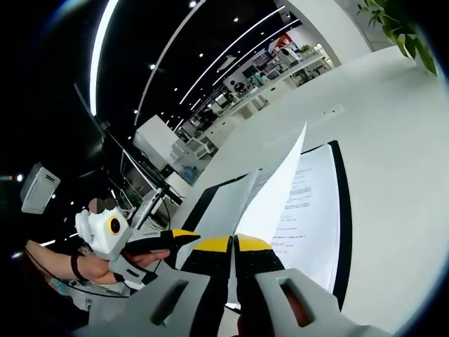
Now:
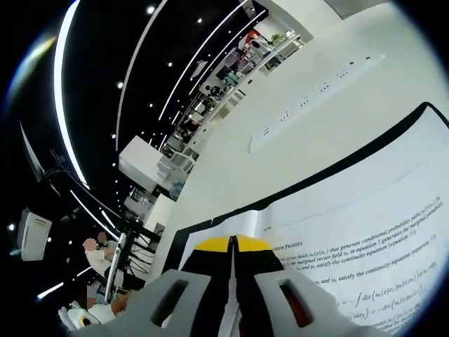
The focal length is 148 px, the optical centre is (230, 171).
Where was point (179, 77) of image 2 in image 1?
[207, 68]
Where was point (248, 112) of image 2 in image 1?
[264, 123]
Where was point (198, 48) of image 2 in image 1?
[229, 44]
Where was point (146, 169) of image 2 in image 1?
[160, 148]
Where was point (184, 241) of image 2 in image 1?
[214, 191]
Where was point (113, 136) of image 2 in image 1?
[135, 111]
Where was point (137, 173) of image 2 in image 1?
[150, 150]
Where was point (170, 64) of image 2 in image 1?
[201, 55]
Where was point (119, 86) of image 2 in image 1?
[151, 67]
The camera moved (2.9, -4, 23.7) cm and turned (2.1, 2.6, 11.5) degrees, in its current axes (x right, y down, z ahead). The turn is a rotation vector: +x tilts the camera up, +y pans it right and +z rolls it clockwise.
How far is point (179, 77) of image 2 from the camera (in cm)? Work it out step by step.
Same point in image 1: (207, 68)
Lens distortion: too large to triangulate
Estimated depth ≈ 404.8 cm
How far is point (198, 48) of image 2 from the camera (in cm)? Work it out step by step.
Same point in image 1: (229, 44)
Lens distortion: too large to triangulate
Estimated depth ≈ 344.0 cm
